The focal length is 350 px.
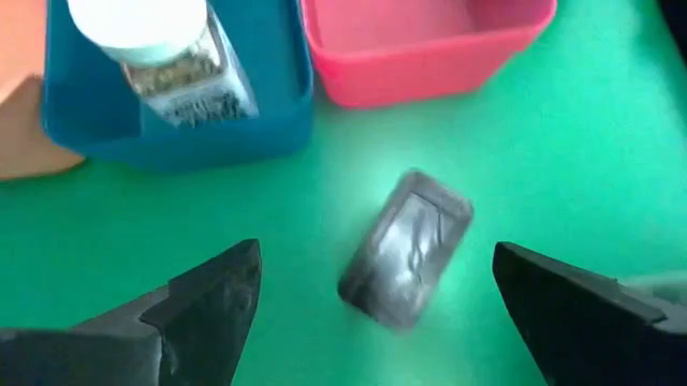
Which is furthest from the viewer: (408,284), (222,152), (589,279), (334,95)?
(334,95)

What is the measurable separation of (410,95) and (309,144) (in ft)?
0.237

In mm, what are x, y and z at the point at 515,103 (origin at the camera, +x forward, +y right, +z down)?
(235, 115, -62)

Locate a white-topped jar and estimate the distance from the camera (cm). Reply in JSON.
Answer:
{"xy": [161, 54], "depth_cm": 12.7}

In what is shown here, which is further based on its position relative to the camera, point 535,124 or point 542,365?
point 535,124

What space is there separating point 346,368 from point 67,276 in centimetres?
17.5

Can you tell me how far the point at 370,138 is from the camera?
22.8cm

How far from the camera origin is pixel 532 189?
0.725 ft

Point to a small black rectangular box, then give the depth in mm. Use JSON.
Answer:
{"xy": [408, 263], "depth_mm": 129}

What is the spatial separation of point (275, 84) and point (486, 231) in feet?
0.548

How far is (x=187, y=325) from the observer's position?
65 millimetres

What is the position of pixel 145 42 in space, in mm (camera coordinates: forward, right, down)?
(121, -71, -54)

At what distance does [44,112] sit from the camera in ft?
0.515

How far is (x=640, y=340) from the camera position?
2.37 inches

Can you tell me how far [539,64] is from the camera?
242mm

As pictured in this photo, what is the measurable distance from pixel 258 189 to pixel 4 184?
162 millimetres

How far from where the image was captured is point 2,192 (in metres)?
0.219

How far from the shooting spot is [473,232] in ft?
0.704
